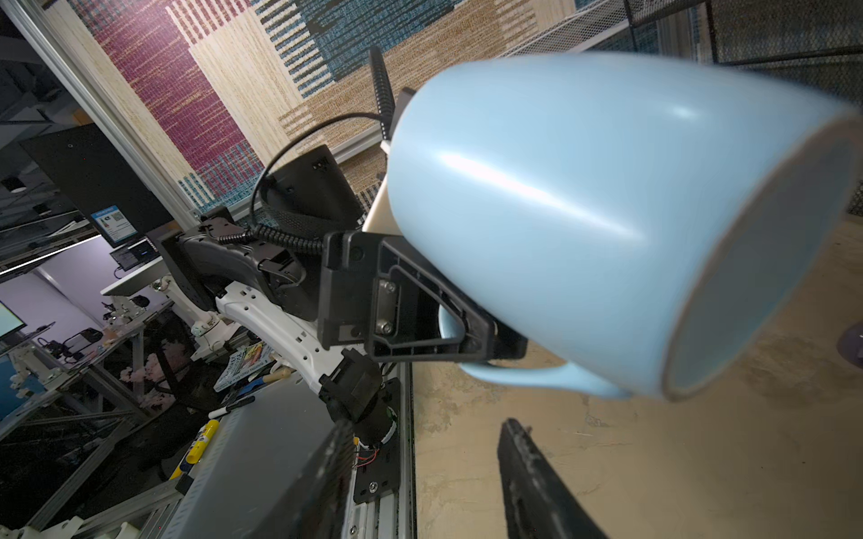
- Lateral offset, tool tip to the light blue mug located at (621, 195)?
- Right by 3.5 centimeters
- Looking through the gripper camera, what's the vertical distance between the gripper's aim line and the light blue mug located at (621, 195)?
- Up by 7.4 centimeters
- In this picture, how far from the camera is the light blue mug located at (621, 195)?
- 5.3 centimeters
